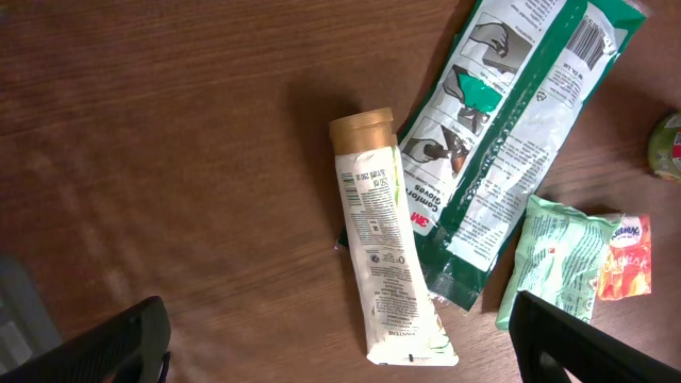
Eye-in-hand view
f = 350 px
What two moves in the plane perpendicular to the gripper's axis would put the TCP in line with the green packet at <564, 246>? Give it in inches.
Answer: 7.4 inches right and 3.8 inches down.
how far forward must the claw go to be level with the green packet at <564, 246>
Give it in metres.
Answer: 0.169 metres.
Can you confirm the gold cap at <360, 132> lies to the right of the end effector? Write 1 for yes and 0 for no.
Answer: 1
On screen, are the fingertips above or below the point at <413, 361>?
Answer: Above.
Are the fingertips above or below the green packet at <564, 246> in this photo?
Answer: Below.
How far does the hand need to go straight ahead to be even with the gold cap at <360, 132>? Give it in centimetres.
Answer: 16.1 centimetres.
